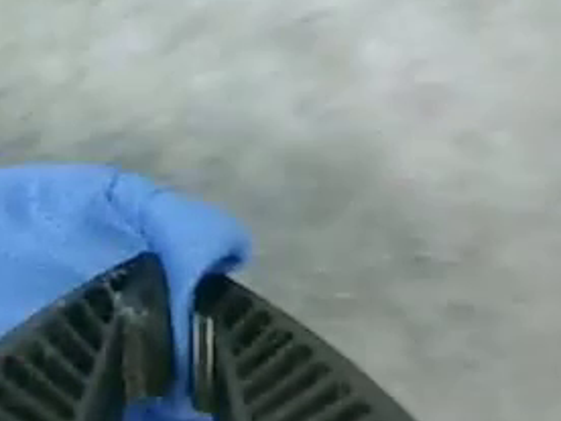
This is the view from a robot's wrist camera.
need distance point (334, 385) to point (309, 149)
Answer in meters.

0.122 m

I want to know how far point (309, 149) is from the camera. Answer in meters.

0.224 m

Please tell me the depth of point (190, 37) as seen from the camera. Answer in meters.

0.214 m

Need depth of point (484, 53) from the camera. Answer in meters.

0.230 m

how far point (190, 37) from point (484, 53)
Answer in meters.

0.074 m

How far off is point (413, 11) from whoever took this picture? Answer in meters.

0.225 m

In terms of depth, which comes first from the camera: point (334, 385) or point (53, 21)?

Point (334, 385)

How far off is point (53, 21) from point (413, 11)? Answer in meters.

0.087 m

